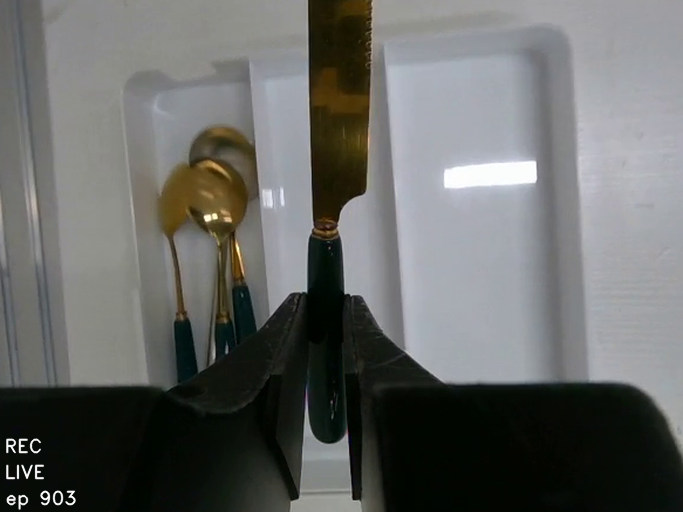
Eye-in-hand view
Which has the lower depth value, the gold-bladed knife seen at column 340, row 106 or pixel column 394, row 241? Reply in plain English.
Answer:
The gold-bladed knife seen at column 340, row 106, I think.
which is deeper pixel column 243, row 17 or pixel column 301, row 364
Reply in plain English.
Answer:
Pixel column 243, row 17 is farther.
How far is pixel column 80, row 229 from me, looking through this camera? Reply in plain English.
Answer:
Depth: 32.2 centimeters.
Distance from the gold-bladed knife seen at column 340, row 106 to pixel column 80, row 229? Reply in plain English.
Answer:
Roughly 27.5 centimeters.
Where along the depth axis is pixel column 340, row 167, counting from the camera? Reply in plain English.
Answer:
Maybe 12.5 centimeters.
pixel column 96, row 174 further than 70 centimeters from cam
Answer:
No.
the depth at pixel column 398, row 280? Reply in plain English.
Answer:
30.0 centimeters from the camera.
